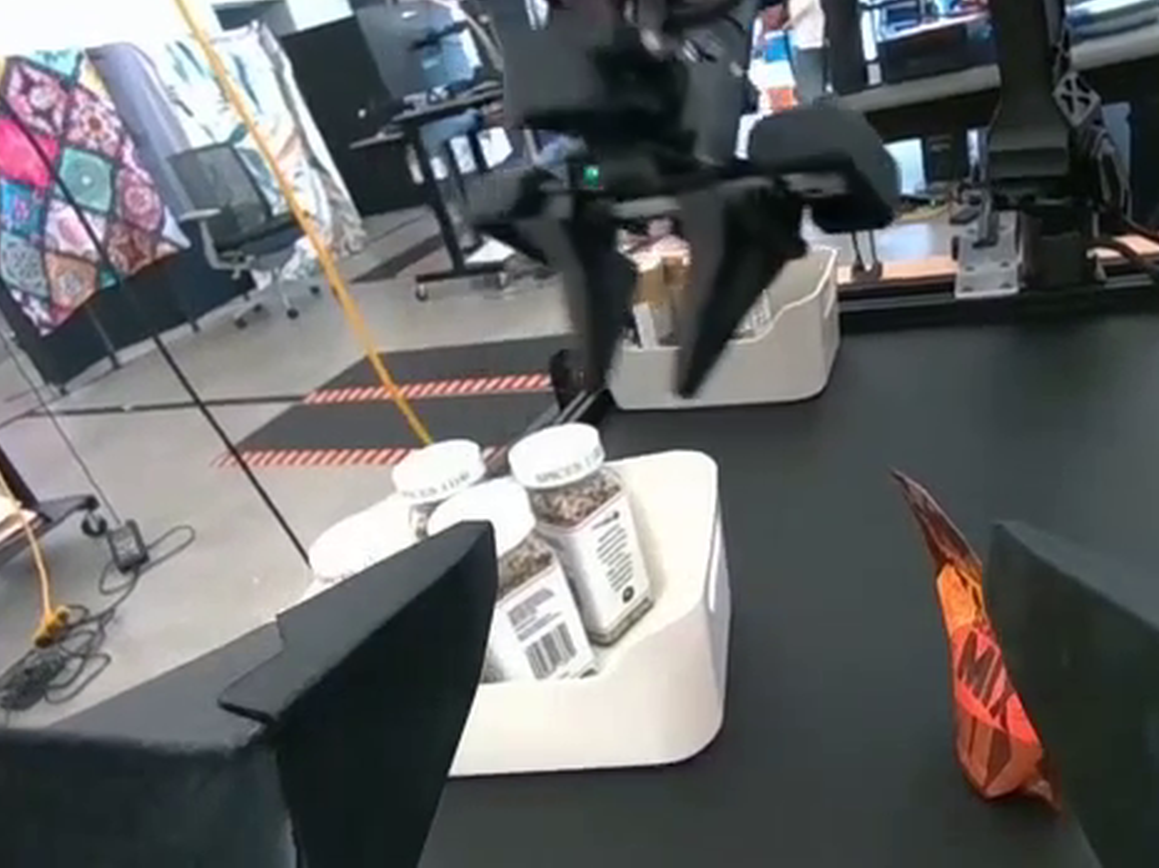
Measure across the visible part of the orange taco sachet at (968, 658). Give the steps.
True size ≈ 11.9 cm
Edge pixels: (910, 480), (1012, 791)
Apparent size = √((1012 − 910)² + (791 − 480)²) = 327 px
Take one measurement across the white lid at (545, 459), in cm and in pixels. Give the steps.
True size ≈ 4.5 cm
Edge pixels: (511, 471), (599, 441)
Apparent size = √((599 − 511)² + (471 − 441)²) = 93 px
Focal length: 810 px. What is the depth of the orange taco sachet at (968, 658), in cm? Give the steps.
Depth = focal length × true size ÷ apparent size = 810 × 11.9 ÷ 327 = 29.5 cm
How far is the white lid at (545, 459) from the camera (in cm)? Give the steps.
Depth = focal length × true size ÷ apparent size = 810 × 4.5 ÷ 93 = 39.2 cm
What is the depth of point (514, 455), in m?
0.396
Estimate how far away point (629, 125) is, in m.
0.308
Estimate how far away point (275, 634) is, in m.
0.071
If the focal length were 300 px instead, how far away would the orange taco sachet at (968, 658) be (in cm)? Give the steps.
Depth = focal length × true size ÷ apparent size = 300 × 11.9 ÷ 327 = 10.9 cm
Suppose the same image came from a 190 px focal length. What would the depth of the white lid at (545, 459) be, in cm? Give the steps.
Depth = focal length × true size ÷ apparent size = 190 × 4.5 ÷ 93 = 9.2 cm
